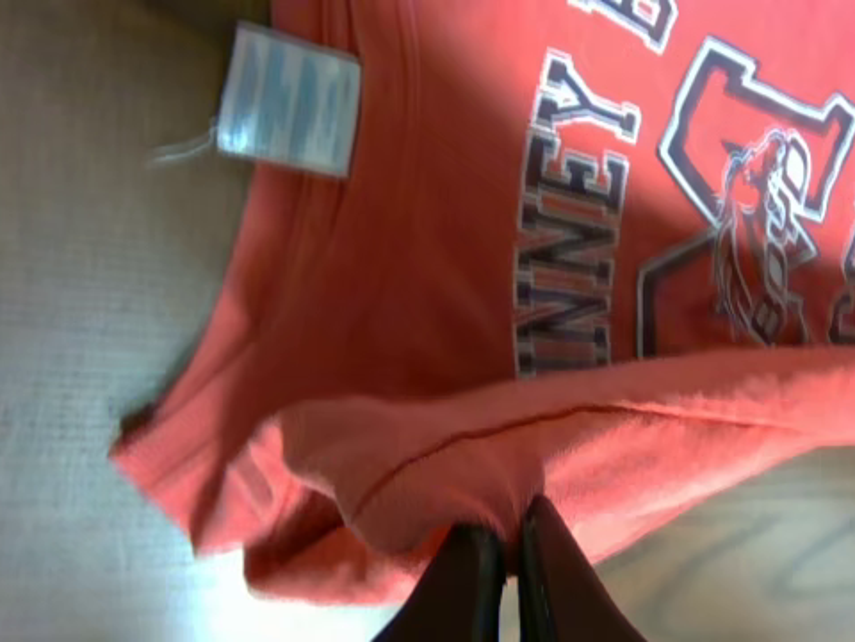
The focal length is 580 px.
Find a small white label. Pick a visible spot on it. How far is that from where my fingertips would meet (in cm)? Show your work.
Where the fingertips would meet: pixel (506, 527), depth: about 9.5 cm
Small white label: pixel (291, 95), depth: about 16.4 cm
Forward = object depth - fingertip depth = 16.4 - 9.5 = 6.9 cm
Right of the fingertips: about -6.2 cm
Down from the fingertips: about -9.8 cm
Straight-line distance = sqrt(forward^2 + right^2 + down^2) = sqrt(6.9^2 + (-6.2)^2 + (-9.8)^2) = 13.5 cm
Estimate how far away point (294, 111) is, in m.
0.166
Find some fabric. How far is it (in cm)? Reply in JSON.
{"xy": [743, 189], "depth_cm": 25.1}
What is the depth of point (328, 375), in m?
0.185
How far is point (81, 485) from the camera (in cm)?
16.5
